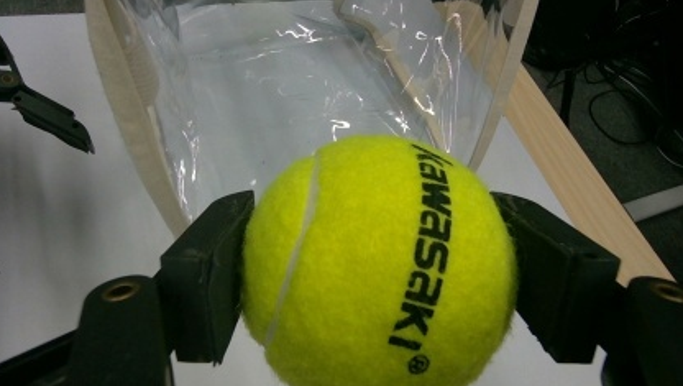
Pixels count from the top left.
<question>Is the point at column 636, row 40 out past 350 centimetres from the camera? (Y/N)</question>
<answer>N</answer>
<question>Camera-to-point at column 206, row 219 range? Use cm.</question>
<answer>In this image, the depth of the point at column 206, row 219 is roughly 8.2 centimetres.</answer>
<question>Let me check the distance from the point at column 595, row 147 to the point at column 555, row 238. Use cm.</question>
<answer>Measured in 3D, the distance from the point at column 595, row 147 to the point at column 555, row 238 is 157.6 centimetres.</answer>
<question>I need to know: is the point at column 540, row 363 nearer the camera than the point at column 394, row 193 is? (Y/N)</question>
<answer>N</answer>
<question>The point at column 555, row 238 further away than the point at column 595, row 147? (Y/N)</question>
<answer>N</answer>
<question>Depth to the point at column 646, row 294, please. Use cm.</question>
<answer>The point at column 646, row 294 is at a depth of 6.3 centimetres.</answer>
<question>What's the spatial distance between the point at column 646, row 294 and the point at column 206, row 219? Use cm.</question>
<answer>Straight-line distance, the point at column 646, row 294 to the point at column 206, row 219: 8.8 centimetres.</answer>
